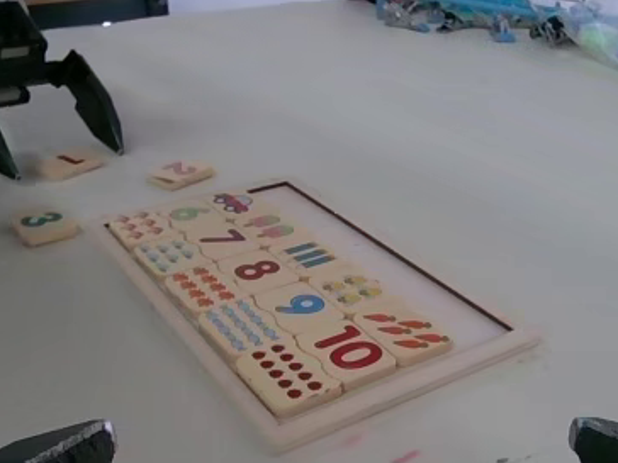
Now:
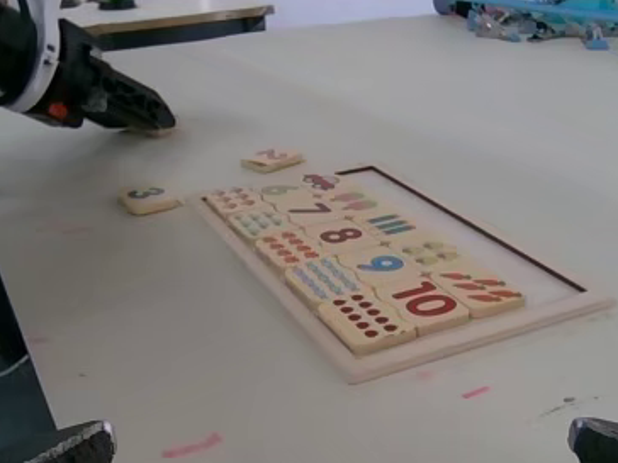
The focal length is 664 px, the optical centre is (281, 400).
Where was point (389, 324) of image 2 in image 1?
[313, 381]
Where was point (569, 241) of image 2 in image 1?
[491, 269]
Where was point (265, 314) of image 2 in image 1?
[179, 370]
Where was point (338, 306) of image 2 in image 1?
[258, 359]
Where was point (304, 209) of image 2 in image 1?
[216, 237]
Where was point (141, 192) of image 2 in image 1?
[36, 218]
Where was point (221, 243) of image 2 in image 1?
[127, 280]
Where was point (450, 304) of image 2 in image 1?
[376, 352]
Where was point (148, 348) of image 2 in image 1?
[50, 419]
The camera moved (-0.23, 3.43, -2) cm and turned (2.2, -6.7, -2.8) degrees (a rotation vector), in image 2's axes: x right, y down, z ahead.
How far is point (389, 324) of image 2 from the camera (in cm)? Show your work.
In image 1: (313, 381)
Lens distortion: small
Corrected for the turn = (313, 381) rotated by (-2.2, 6.7, 2.8) degrees = (392, 410)
Shift in y = 410 - 324 = 86 px
Pixels from centre = 410 - 400 = 10 px
Depth = (focal length × move down - pixels from centre × move ahead) / shift = (664 × 3.43 - 10 × (-2)) / 86 = (2277.52 - (-20)) / 86 = 2297.52 / 86 = 26.7 cm
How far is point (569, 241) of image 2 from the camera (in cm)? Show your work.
In image 1: (491, 269)
Lens distortion: small
Corrected for the turn = (491, 269) rotated by (-2.2, 6.7, 2.8) degrees = (584, 303)
Shift in y = 303 - 241 = 62 px
Pixels from centre = 303 - 400 = -97 px
Depth = (focal length × move down - pixels from centre × move ahead) / shift = (664 × 3.43 - (-97) × (-2)) / 62 = (2277.52 - 194) / 62 = 2083.52 / 62 = 33.6 cm
